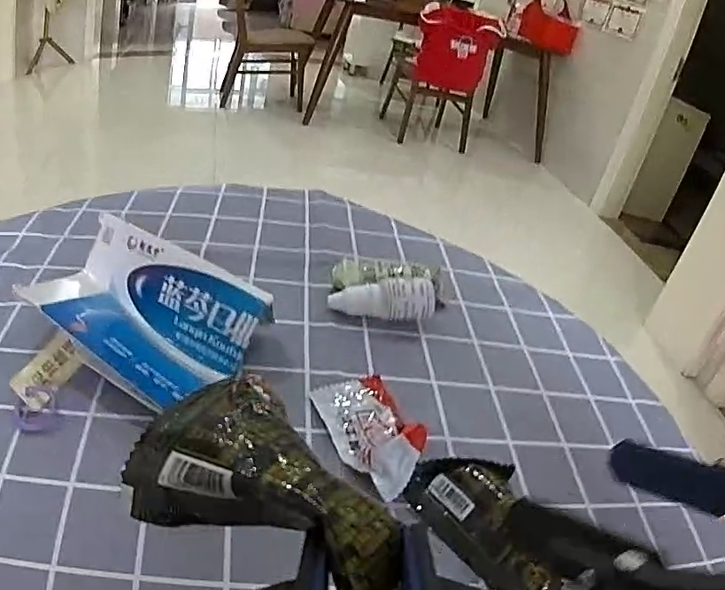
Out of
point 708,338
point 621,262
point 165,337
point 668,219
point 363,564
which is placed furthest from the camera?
point 668,219

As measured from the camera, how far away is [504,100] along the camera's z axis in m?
3.497

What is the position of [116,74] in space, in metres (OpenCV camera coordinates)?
(-1.631, -1.574, 3.247)

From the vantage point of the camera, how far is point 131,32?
4013 millimetres

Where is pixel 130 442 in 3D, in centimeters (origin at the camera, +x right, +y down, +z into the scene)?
(-9.8, 5.8, 20.8)

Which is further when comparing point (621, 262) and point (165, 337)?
point (621, 262)

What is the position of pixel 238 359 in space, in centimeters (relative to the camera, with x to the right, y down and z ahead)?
(-5.7, 2.9, 24.6)

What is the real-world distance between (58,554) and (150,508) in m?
0.079

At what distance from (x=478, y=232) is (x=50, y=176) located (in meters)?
1.722

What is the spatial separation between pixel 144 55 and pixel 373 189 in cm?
273.3

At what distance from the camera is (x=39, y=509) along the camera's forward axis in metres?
0.172

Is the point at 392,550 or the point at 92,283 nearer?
the point at 392,550

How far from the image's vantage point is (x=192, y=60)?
12.047ft

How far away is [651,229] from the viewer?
105.72 inches

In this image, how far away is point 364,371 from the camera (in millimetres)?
269

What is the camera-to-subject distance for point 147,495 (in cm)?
12.1

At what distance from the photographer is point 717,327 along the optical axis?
5.019 ft

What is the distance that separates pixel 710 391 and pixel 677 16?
181.9 cm

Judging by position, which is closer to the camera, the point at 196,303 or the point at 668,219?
the point at 196,303

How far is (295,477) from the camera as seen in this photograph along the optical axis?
0.361 feet

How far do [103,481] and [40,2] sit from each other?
172.80 inches

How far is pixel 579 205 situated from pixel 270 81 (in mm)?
2051

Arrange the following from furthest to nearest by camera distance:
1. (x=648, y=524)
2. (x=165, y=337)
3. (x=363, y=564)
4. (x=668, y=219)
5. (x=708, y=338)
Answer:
(x=668, y=219) → (x=708, y=338) → (x=165, y=337) → (x=648, y=524) → (x=363, y=564)
